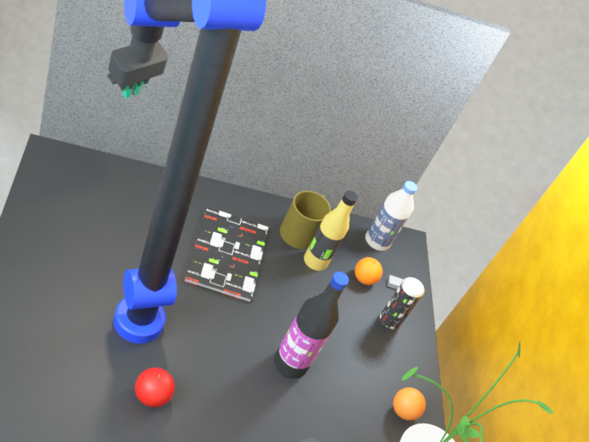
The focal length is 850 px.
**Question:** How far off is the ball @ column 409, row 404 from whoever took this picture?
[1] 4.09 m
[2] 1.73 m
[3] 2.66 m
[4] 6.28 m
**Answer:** 2

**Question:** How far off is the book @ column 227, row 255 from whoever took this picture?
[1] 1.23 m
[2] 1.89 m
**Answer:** 2

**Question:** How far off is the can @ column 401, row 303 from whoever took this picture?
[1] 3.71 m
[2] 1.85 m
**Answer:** 2

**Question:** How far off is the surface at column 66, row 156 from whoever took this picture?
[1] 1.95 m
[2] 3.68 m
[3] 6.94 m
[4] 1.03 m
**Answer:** 1

